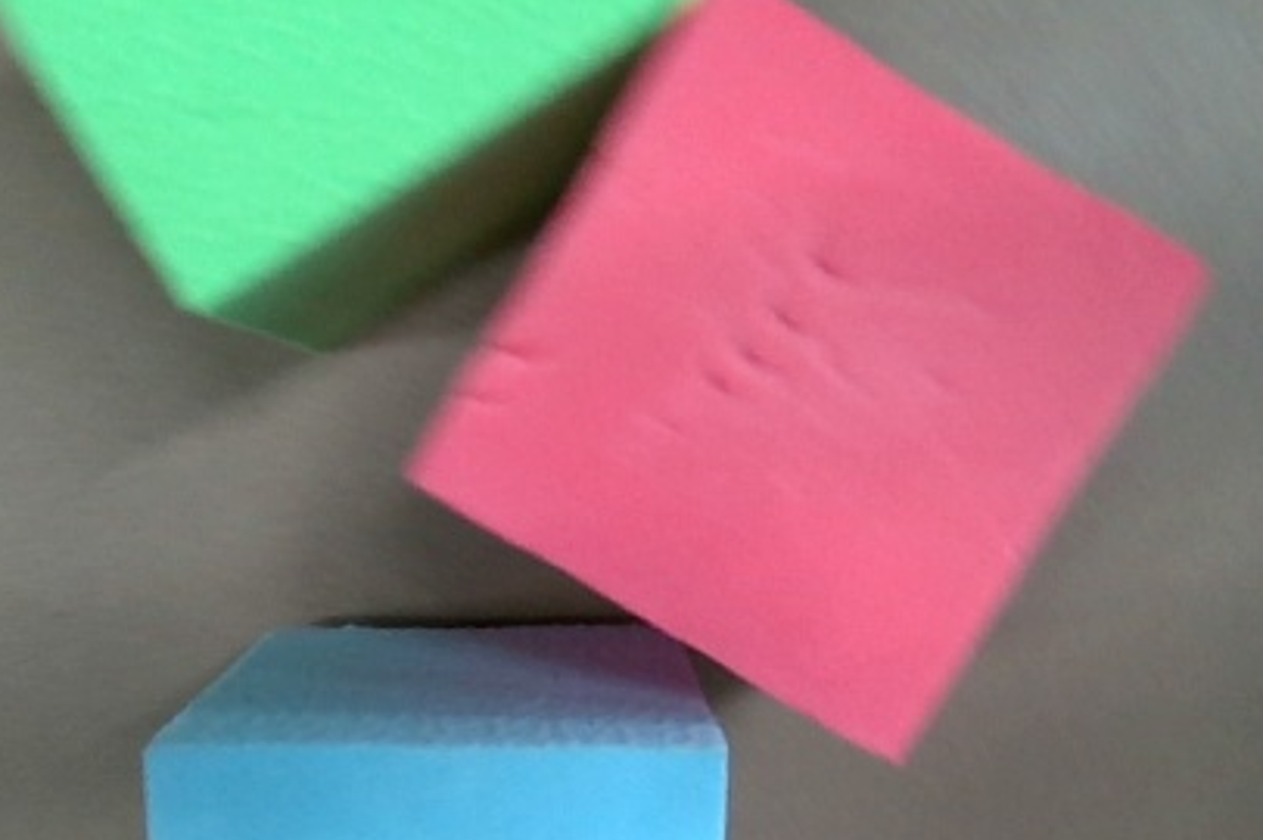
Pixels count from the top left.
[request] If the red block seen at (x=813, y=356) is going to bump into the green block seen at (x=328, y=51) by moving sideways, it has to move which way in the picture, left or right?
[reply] left
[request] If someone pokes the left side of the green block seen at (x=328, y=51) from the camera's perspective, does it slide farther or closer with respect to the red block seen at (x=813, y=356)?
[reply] closer
